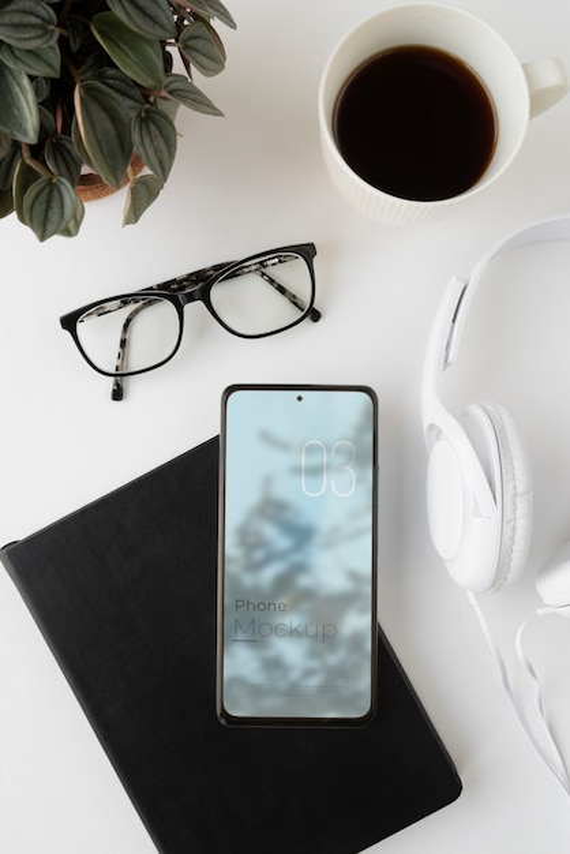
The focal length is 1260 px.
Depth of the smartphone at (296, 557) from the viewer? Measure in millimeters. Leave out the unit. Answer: 610
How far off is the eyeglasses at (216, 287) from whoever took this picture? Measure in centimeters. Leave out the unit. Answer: 63.0
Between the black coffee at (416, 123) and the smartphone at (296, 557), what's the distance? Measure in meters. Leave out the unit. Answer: 0.212
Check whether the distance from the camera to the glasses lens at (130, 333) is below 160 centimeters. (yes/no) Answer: yes
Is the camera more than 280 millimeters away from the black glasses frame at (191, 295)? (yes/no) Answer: yes
